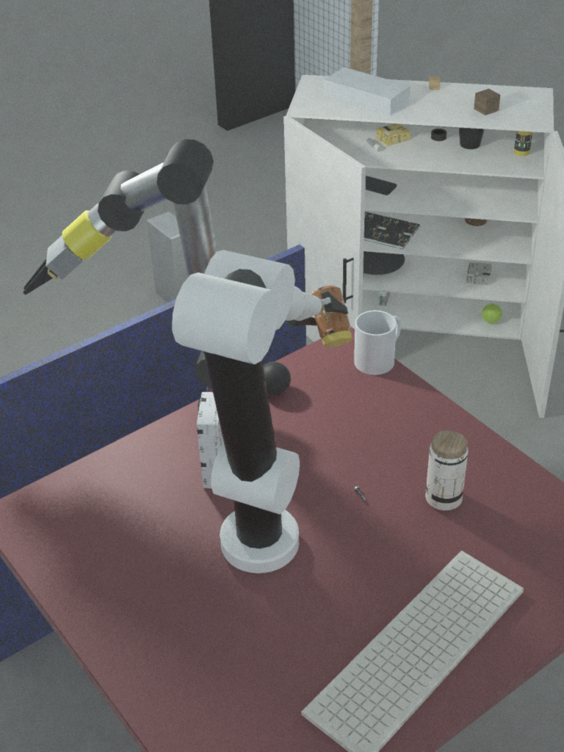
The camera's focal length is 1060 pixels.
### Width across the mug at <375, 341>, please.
8 centimetres

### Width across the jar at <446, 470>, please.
7 centimetres

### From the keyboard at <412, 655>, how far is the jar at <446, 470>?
Approximately 35 centimetres.

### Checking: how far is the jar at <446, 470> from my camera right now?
Somewhere near 193 centimetres.

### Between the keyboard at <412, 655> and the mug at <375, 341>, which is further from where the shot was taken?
That would be the mug.

